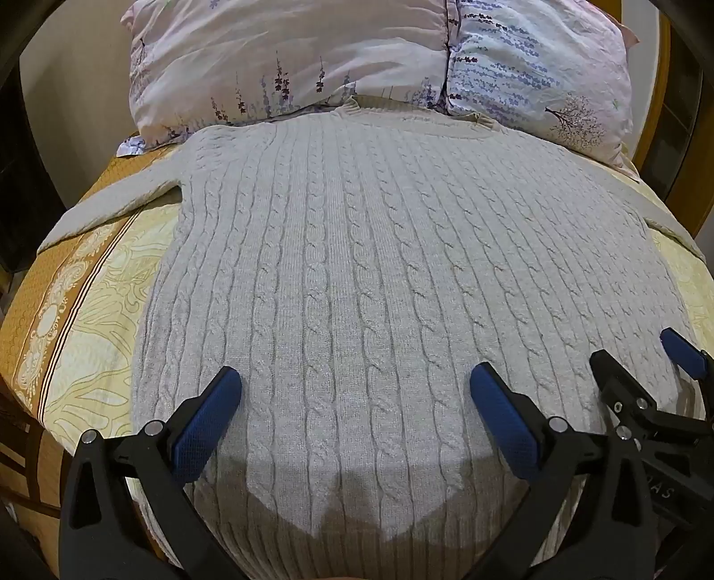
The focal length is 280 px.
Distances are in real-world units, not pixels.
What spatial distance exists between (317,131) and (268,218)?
0.553ft

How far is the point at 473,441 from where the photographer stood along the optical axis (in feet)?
0.307

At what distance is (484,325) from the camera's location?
12.5 cm

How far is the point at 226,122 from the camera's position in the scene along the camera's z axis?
0.325m

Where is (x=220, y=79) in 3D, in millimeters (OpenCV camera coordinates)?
(-184, -287, 258)

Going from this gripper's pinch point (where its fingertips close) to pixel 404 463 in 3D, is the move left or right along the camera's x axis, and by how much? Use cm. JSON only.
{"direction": "right", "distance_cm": 1.9}

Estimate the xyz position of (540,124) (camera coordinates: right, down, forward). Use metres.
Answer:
(0.284, -0.255, 0.295)

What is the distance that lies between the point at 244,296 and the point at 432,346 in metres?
0.096

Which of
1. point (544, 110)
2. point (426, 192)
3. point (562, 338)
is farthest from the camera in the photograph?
point (544, 110)

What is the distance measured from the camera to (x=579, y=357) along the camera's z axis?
10.9 centimetres

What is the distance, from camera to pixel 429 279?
0.142 m

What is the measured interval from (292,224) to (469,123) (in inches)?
12.39

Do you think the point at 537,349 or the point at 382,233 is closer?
the point at 537,349

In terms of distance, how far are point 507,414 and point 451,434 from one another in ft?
0.093

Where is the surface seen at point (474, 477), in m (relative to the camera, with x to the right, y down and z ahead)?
(0.047, 0.075, 0.084)

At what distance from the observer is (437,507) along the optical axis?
0.257 ft

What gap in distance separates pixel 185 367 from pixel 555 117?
525 millimetres

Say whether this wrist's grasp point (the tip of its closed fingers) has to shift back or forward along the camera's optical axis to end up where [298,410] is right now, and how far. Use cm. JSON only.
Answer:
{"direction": "back", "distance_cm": 2.7}

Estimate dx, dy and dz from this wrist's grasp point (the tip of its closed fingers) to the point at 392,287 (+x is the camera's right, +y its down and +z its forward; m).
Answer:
(0.019, -0.036, 0.008)

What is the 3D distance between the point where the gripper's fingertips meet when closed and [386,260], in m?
0.058

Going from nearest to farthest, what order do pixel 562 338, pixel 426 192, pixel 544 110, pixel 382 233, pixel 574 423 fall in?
pixel 574 423 < pixel 562 338 < pixel 382 233 < pixel 426 192 < pixel 544 110

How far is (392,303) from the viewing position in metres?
0.134

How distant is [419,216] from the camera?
0.176 meters

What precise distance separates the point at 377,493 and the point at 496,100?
0.444 metres

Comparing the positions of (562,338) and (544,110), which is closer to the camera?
(562,338)

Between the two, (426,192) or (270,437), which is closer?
(270,437)

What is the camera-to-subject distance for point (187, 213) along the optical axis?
0.181 meters
